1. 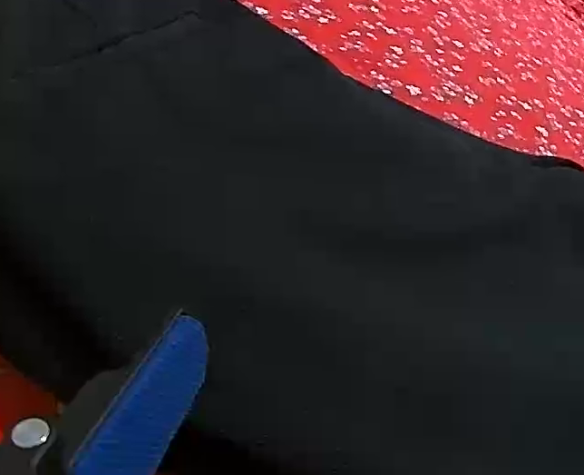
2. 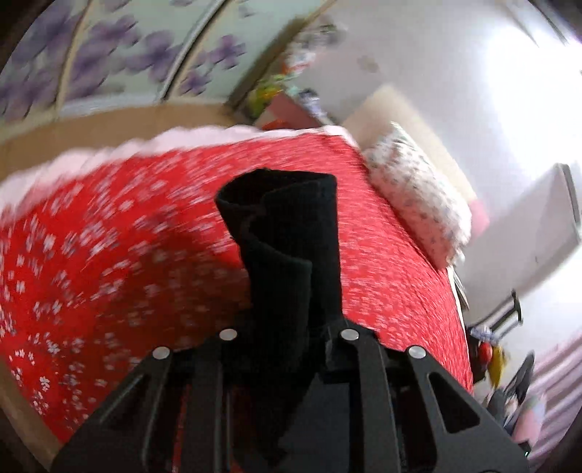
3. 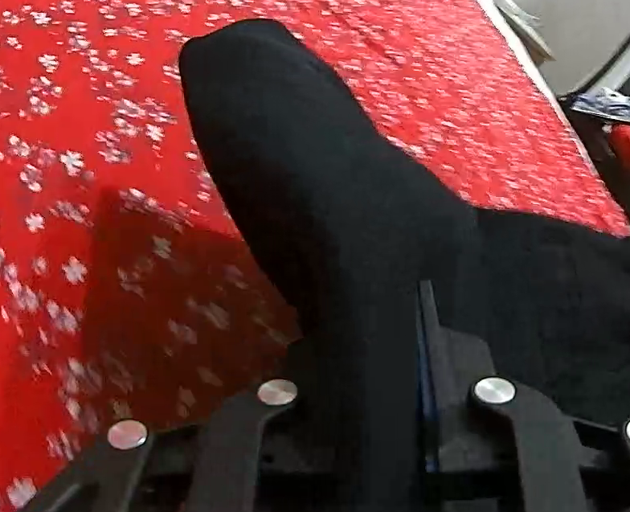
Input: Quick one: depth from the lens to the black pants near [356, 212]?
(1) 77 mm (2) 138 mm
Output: (2)
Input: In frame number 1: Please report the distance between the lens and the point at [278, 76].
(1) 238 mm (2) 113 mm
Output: (1)
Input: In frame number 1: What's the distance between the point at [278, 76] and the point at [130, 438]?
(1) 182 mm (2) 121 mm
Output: (1)
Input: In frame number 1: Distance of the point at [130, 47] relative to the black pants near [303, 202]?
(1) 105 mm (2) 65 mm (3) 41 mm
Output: (1)
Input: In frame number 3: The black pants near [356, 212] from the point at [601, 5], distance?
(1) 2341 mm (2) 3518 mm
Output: (1)
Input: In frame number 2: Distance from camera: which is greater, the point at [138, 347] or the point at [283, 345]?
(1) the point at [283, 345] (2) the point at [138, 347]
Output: (2)
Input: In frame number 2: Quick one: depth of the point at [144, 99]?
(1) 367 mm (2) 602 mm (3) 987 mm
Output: (3)
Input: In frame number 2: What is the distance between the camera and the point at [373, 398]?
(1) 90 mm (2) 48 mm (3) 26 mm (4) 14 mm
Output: (2)
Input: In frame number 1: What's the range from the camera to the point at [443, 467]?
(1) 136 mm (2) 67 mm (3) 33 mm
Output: (1)
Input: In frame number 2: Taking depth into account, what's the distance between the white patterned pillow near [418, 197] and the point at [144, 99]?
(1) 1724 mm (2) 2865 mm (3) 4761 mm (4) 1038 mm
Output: (1)
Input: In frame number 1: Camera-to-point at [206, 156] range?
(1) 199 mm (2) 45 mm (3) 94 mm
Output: (1)
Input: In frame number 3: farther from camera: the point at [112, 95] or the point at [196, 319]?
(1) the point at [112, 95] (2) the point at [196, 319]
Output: (1)
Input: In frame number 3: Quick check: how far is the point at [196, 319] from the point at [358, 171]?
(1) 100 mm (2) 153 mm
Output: (1)
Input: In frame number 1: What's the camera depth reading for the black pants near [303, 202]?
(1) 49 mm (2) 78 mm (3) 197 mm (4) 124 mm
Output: (3)
